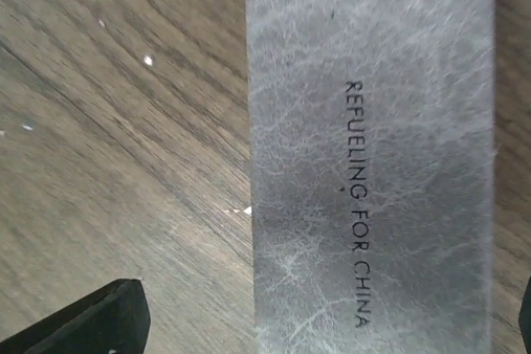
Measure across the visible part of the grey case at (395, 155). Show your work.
Real size ≈ 6.5 cm
Edges: (250, 155), (493, 155)
Apparent size = 493 − 250 = 243 px
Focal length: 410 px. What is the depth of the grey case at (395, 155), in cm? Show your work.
Distance = focal length × real size ÷ apparent size = 410 × 6.5 ÷ 243 = 11.0 cm
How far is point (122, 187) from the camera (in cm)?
15.9
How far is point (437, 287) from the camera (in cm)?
10.8
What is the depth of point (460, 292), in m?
0.107
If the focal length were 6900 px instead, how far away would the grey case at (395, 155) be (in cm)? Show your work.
Distance = focal length × real size ÷ apparent size = 6900 × 6.5 ÷ 243 = 184.6 cm
